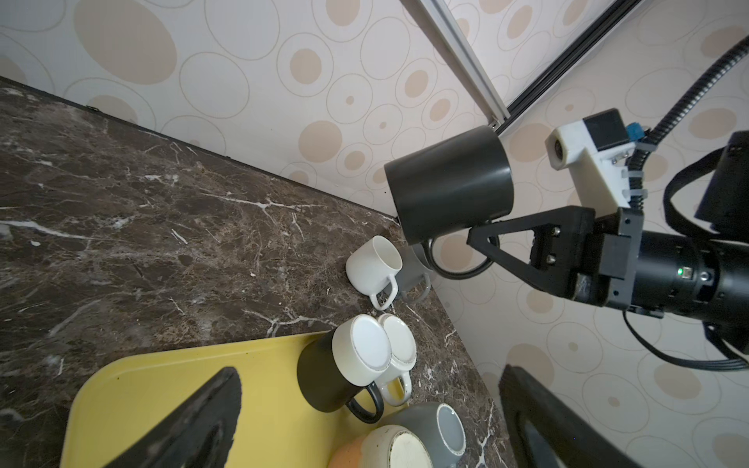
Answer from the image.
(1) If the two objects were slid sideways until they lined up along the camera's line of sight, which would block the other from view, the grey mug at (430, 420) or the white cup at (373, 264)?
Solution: the grey mug
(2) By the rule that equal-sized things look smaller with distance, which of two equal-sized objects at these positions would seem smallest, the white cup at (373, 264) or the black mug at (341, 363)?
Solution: the white cup
